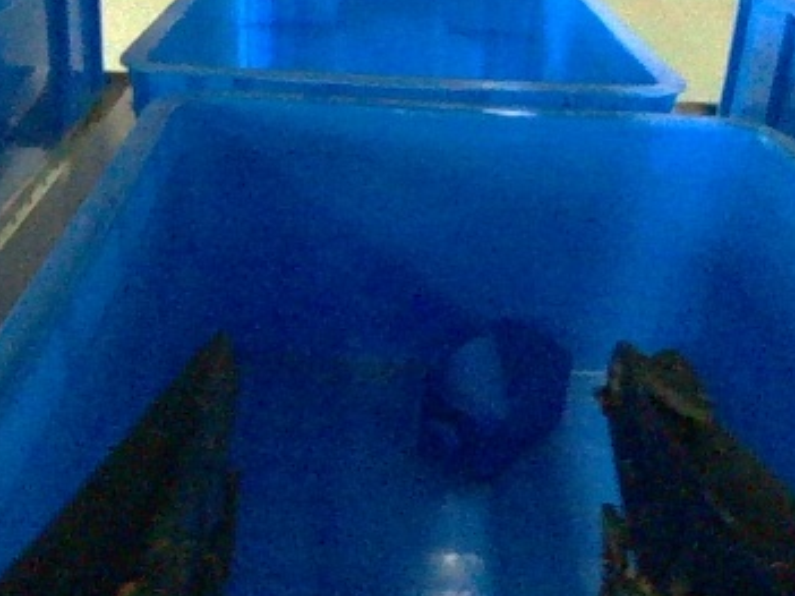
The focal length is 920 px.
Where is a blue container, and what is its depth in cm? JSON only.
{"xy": [474, 28], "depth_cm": 85.9}
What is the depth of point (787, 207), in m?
0.413
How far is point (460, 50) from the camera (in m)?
0.868
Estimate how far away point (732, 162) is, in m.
0.459
